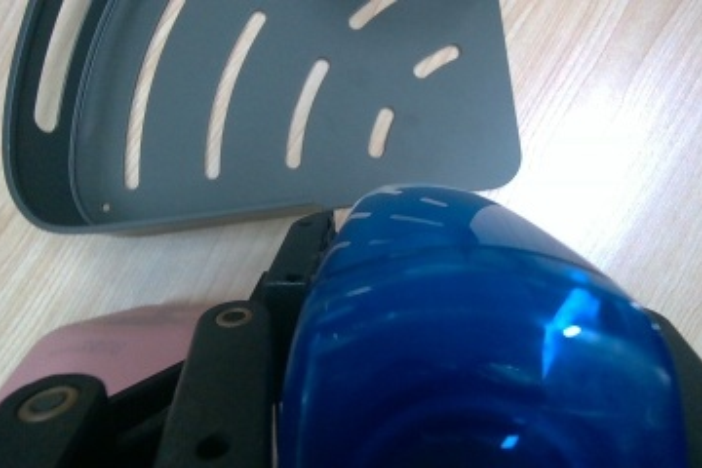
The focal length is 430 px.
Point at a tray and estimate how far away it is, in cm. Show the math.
Pixel: (426, 137)
Opposite edges: (4, 117), (515, 117)
Span in pixels = 515 - 4 = 511 px
Physical span: about 22.4 cm
Depth = focal length * physical span / span in pixels = 430 * 22.4 / 511 = 18.8 cm
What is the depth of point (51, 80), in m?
0.192
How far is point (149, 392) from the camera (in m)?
0.072
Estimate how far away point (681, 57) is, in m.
0.210
